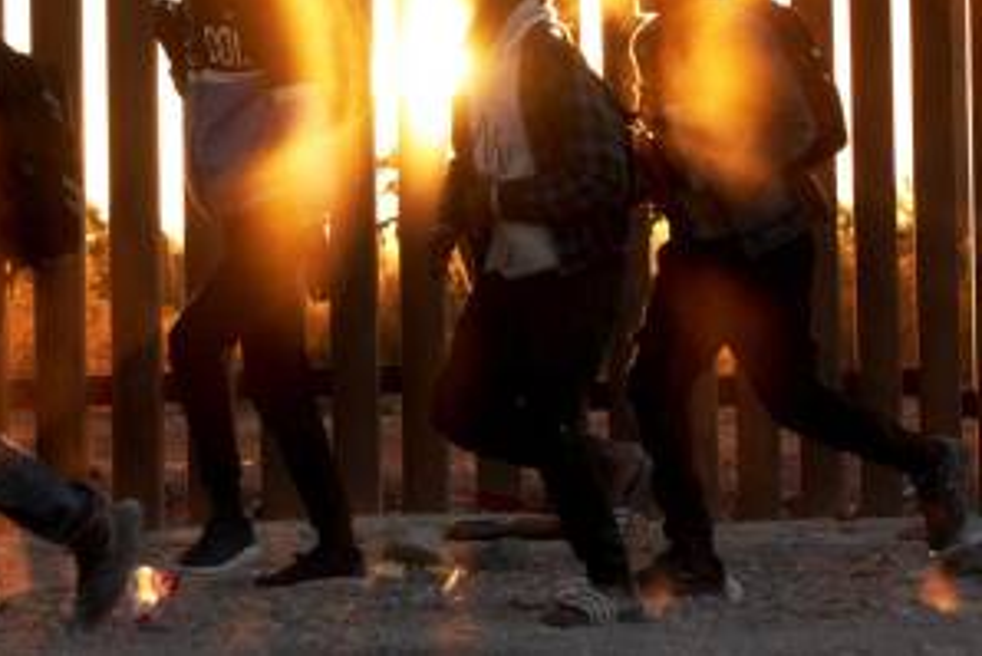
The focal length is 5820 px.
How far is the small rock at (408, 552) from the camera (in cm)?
1304.7
